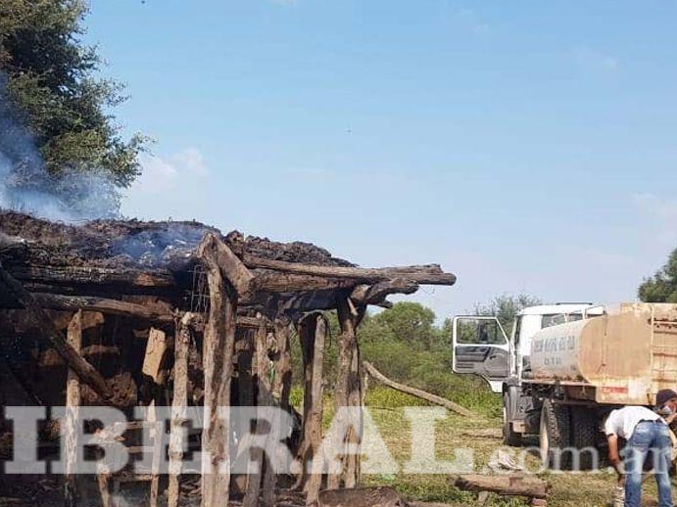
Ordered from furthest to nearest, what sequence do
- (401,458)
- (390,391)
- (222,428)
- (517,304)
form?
(517,304), (390,391), (401,458), (222,428)

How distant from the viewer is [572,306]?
19168 millimetres

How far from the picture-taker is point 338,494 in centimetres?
914

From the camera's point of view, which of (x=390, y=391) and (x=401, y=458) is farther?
(x=390, y=391)

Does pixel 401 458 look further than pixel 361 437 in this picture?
Yes

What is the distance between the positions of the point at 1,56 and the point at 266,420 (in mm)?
9956

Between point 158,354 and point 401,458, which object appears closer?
point 158,354

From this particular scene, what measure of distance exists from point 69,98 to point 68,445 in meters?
12.2

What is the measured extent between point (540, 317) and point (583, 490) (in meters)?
6.44

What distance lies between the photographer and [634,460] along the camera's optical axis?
450 inches

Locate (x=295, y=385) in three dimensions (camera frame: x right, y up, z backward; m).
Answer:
(-1.11, -3.38, -27.48)

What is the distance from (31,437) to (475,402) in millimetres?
20338

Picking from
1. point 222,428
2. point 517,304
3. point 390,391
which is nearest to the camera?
point 222,428

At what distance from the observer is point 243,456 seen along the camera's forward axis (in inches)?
426

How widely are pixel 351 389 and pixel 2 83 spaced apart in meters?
10.2

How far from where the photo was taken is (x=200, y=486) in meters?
10.3

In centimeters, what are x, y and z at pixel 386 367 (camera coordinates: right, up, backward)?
(151, -365, -3457)

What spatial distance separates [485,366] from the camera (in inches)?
851

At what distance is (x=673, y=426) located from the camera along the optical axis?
1279cm

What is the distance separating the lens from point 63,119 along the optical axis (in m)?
19.4

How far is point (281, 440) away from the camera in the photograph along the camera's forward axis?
37.8 feet

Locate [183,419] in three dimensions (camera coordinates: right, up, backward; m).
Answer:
(-1.31, -1.40, -8.98)

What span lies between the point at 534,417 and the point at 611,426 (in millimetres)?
6416
